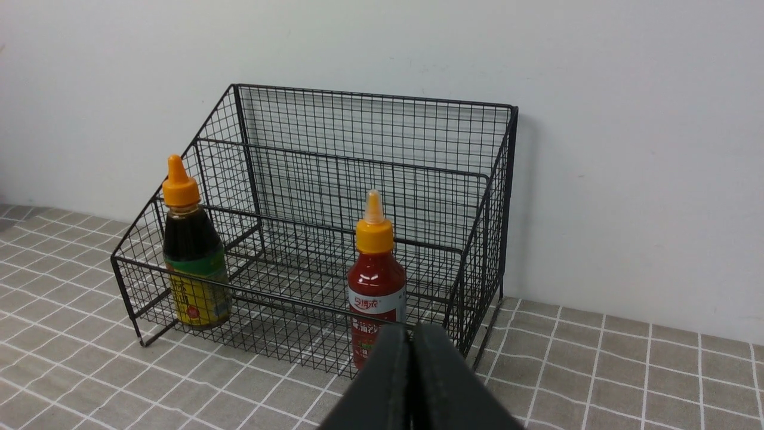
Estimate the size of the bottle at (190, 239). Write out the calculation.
Physical span ≈ 18.5 cm
Endpoints: (171, 155), (210, 327)
Span in pixels = √((210 - 171)² + (327 - 155)²) = 176 px
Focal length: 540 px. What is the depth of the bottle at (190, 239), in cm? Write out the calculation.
Distance from the camera = focal length × physical span / span in pixels = 540 × 18.5 / 176 = 56.8 cm
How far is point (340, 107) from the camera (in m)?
0.649
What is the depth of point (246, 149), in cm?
72.9
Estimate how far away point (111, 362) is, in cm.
62.2
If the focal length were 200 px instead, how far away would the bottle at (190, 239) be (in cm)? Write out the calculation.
Distance from the camera = focal length × physical span / span in pixels = 200 × 18.5 / 176 = 21.0 cm
